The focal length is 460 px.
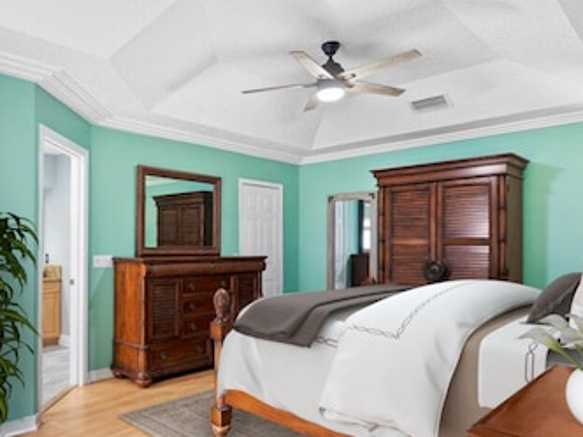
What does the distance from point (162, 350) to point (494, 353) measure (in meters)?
2.76

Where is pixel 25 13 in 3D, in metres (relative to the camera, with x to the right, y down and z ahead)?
(-1.49, -1.15, 2.40)

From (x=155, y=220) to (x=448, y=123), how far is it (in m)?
3.04

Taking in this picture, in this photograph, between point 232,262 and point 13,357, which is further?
point 232,262

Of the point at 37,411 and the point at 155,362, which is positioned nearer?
the point at 37,411

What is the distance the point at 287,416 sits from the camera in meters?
2.53

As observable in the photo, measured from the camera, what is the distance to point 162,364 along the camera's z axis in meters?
3.86

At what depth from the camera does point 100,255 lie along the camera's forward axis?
13.0 feet

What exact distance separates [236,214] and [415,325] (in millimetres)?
3502

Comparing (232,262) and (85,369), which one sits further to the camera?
(232,262)

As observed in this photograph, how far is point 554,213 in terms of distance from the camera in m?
4.79

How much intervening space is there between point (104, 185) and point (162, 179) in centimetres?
68

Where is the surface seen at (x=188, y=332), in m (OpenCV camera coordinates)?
(-0.97, 1.07, 4.12)

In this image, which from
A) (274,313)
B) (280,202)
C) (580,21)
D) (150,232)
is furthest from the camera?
(280,202)

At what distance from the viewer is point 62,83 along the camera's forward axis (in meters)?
3.09

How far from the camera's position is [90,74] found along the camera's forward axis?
10.3 ft

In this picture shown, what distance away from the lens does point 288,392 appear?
2.48 m

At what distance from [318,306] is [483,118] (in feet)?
10.3

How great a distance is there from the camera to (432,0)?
10.6 ft

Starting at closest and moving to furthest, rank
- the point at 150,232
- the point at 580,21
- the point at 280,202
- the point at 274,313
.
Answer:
1. the point at 274,313
2. the point at 580,21
3. the point at 150,232
4. the point at 280,202

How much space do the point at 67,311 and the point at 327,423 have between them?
158 inches

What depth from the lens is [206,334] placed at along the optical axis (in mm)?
4300

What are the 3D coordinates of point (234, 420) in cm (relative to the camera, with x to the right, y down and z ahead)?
(-41, 140, 307)
